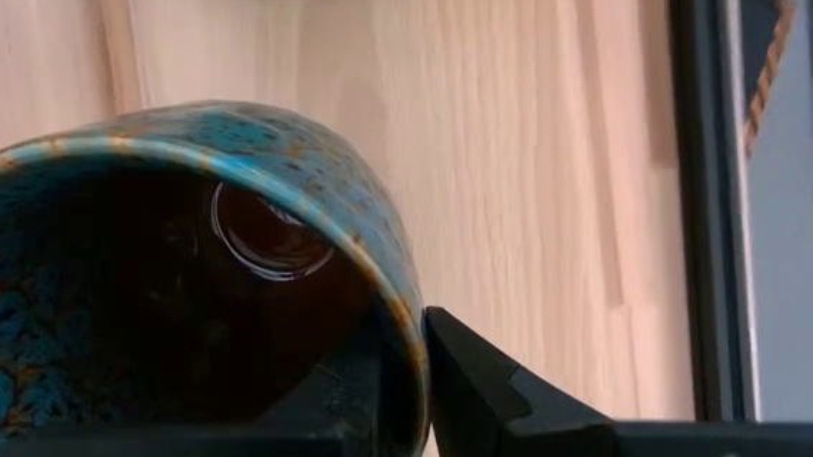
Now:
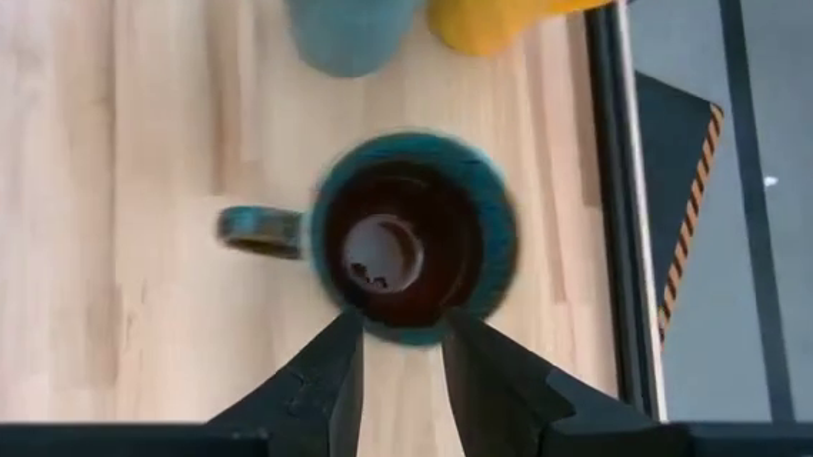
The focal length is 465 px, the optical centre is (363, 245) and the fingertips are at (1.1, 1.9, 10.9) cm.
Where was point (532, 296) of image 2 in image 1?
[577, 300]
